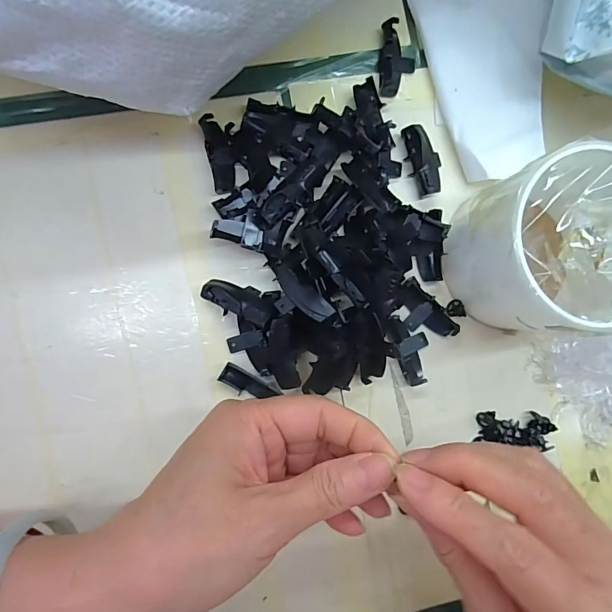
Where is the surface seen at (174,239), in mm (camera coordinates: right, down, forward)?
(-75, -38, 233)

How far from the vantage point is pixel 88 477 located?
0.222 meters

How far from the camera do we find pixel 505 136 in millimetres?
242

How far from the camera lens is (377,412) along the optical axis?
243 mm

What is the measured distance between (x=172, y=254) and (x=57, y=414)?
107 mm

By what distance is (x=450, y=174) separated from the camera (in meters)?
0.252

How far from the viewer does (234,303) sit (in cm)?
21.8

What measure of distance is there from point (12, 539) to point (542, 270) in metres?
0.243

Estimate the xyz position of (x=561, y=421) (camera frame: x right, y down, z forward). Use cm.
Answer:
(16.0, 7.2, 25.7)

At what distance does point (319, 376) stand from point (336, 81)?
0.170 m

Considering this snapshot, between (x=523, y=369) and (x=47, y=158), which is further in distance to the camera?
(x=523, y=369)

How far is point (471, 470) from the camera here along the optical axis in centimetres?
15.4

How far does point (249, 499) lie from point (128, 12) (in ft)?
0.564

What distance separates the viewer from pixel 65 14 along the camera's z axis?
132mm

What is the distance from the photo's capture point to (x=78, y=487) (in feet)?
0.725

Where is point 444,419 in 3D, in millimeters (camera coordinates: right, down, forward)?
(83, 68, 247)

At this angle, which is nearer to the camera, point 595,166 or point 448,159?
point 595,166

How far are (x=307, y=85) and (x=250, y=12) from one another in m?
0.096

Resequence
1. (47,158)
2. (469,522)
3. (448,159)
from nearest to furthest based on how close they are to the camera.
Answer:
(469,522) → (47,158) → (448,159)

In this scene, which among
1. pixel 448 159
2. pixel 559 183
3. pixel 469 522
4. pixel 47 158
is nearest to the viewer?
pixel 469 522

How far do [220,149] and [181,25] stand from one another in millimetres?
87

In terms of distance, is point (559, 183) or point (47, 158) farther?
point (47, 158)

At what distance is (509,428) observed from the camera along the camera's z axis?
0.815 ft
